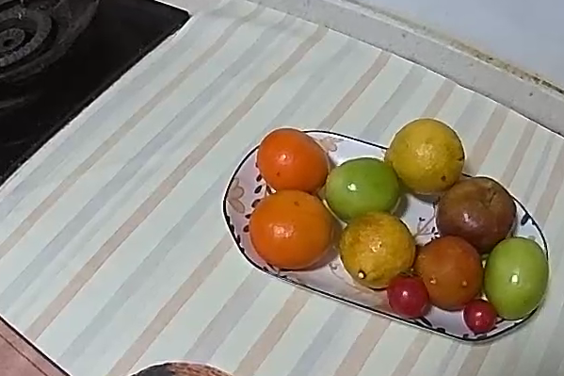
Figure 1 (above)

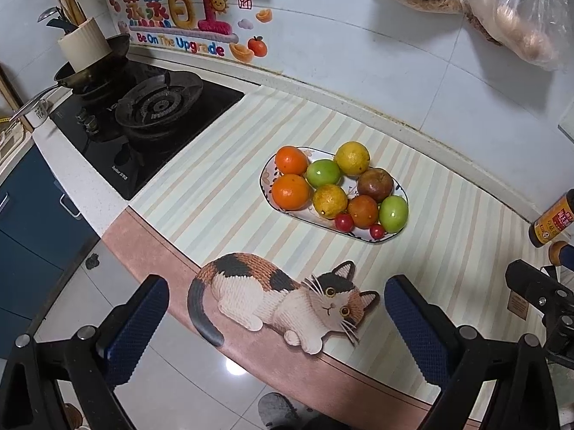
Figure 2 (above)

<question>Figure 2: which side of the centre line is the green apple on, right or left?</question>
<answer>right</answer>
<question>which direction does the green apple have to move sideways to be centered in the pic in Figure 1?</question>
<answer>left</answer>
